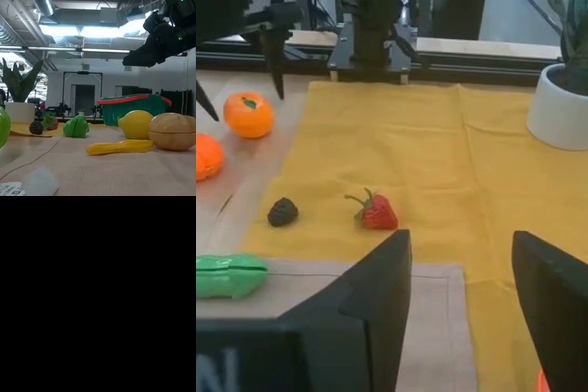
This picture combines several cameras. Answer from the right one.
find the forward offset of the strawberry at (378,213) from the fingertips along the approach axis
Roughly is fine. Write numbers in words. twenty centimetres
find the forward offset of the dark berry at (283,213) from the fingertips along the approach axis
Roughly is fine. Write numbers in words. twenty centimetres
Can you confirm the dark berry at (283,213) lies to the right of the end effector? no
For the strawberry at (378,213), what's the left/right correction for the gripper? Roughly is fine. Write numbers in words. five centimetres left
